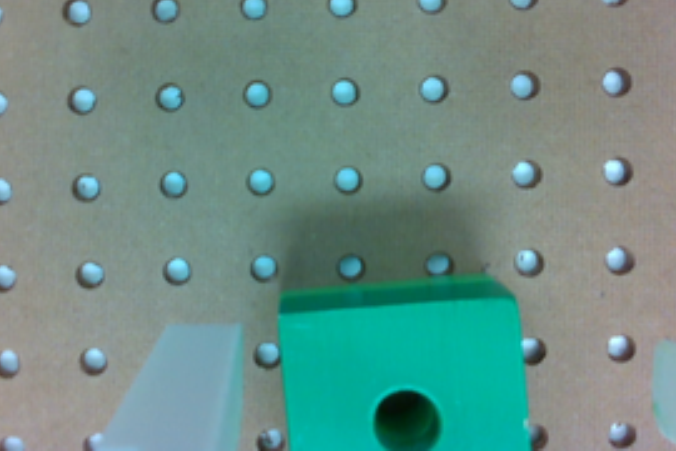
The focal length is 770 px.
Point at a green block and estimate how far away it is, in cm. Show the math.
Location: (401, 367)
Endpoints: (285, 375), (522, 360)
Apparent size = sqrt((522 - 285)^2 + (375 - 360)^2) = 237 px
True size ≈ 5.9 cm
Depth = focal length * true size / apparent size = 770 * 5.9 / 237 = 19.2 cm
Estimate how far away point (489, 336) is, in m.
0.190
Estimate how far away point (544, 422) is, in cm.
22.3
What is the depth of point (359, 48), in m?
0.219
